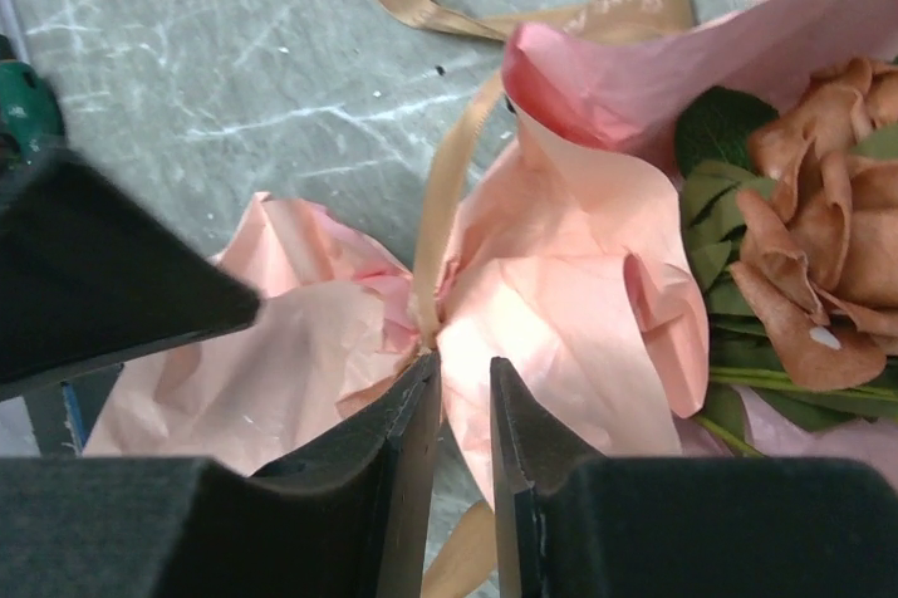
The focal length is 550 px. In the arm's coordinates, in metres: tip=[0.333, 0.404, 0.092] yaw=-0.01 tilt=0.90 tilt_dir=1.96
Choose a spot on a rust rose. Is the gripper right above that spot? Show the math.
Rust rose: at (855, 277)
Where the gripper would land: (557, 333)
Gap right in the image: about 0.095 m
Gap up in the image: about 0.025 m
Image right, in the arm's axes = (cos(yaw), sin(yaw)) = (cos(-0.01), sin(-0.01)) = (1.000, -0.010)
Image up, in the arm's axes = (-sin(yaw), cos(yaw)) = (0.010, 1.000)
Move = gap right * image right + gap up * image up = 0.095 * (1.000, -0.010) + 0.025 * (0.010, 1.000) = (0.095, 0.024) m
Goal = tip + move = (0.333, 0.404) + (0.095, 0.024) = (0.428, 0.428) m
Length of the move = sqrt(0.095^2 + 0.024^2) = 0.098 m
Lined up (within 0.02 m)? 0.098 >= 0.02, so no
